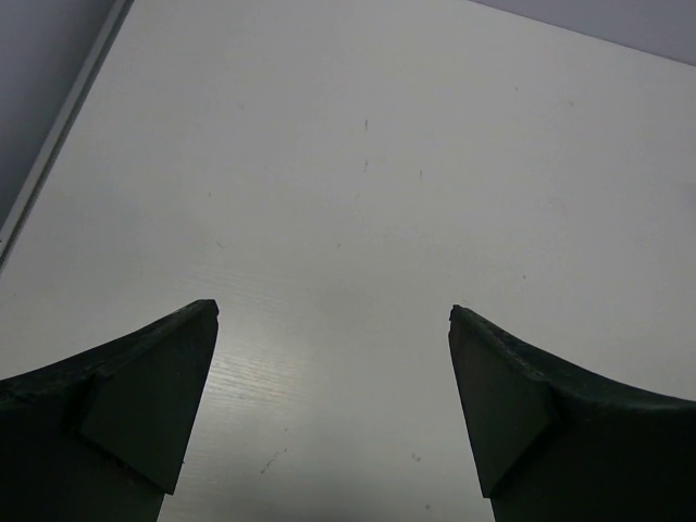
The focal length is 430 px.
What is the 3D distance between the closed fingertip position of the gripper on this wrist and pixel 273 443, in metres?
0.257

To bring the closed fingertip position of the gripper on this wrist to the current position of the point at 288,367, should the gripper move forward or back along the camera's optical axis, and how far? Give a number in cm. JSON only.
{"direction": "forward", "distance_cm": 23.5}

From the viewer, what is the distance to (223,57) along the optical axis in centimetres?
49.1

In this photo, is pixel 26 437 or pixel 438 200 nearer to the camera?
pixel 26 437

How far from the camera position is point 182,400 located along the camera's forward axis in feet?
0.395

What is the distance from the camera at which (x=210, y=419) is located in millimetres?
359

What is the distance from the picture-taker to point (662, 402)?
0.064 m

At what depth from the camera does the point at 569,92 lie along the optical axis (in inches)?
22.58

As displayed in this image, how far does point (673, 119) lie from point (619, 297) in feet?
1.015

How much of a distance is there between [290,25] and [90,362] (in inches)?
21.30

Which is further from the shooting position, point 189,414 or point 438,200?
point 438,200

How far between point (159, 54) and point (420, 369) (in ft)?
1.456

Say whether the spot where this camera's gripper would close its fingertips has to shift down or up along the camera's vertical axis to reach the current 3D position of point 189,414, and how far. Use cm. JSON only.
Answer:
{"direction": "down", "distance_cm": 2.8}

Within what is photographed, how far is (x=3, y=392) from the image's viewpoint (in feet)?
0.230

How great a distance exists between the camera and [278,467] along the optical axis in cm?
35.5

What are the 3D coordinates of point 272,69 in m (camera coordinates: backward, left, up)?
(-0.497, 0.089, 0.229)

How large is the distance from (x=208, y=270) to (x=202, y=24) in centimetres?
31.1

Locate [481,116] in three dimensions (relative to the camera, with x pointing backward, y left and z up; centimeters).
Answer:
(-53.0, -16.6, 18.4)

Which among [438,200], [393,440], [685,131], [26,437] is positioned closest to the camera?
[26,437]

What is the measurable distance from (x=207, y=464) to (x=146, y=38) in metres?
0.457

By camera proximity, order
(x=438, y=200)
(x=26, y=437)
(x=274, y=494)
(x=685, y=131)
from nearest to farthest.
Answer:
1. (x=26, y=437)
2. (x=274, y=494)
3. (x=438, y=200)
4. (x=685, y=131)

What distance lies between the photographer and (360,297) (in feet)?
1.377

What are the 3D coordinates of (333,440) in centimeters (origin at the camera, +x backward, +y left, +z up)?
(-37.0, 1.3, -15.3)

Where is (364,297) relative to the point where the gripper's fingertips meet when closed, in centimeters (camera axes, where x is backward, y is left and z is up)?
(-27.1, -2.3, -1.5)

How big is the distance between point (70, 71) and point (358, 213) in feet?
1.180

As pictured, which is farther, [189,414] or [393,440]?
[393,440]

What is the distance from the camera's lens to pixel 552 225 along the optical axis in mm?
492
